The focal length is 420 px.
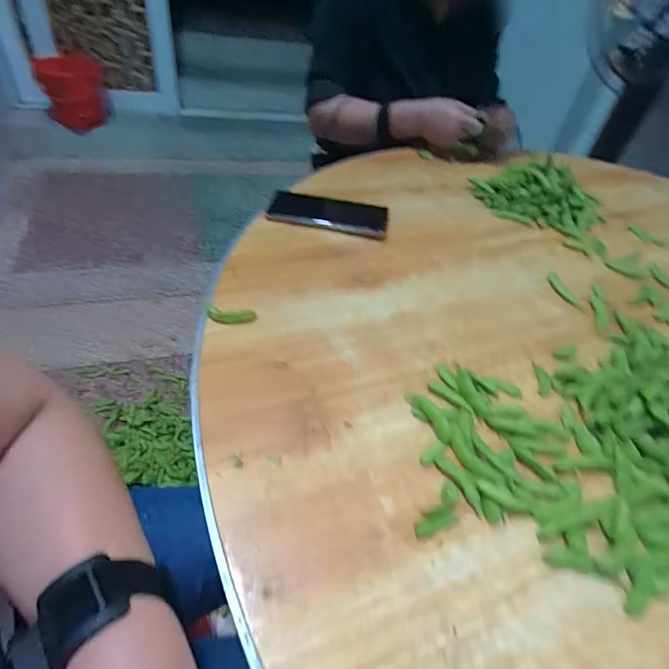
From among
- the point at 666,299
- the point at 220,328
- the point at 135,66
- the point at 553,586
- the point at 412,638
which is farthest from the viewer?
the point at 135,66

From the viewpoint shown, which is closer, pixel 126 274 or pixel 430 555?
pixel 430 555

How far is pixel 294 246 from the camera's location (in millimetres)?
523

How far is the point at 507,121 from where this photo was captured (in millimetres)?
699

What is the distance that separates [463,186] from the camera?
673 mm

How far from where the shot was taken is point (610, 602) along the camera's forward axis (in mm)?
277

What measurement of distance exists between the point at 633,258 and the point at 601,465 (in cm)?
39.9

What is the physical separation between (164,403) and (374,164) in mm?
860

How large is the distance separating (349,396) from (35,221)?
1.582 metres

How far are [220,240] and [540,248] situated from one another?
124.3 centimetres

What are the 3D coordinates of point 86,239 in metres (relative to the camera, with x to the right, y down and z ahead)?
(-0.873, -0.336, 1.472)

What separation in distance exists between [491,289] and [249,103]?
135.7cm

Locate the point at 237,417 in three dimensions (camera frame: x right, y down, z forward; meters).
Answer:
(-0.080, 0.069, 0.346)

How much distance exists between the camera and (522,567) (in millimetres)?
286

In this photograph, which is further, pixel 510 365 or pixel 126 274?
pixel 126 274

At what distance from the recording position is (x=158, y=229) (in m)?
1.534

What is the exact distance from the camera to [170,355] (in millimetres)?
1273

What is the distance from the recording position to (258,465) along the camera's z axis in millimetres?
318

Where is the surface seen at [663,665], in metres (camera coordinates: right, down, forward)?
(0.201, 0.201, 0.254)

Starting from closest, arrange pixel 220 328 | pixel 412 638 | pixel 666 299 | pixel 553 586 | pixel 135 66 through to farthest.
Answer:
pixel 412 638
pixel 553 586
pixel 220 328
pixel 666 299
pixel 135 66

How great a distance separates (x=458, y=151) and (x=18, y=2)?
5.688 ft

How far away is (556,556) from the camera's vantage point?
291 millimetres

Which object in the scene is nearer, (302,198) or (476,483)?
(476,483)
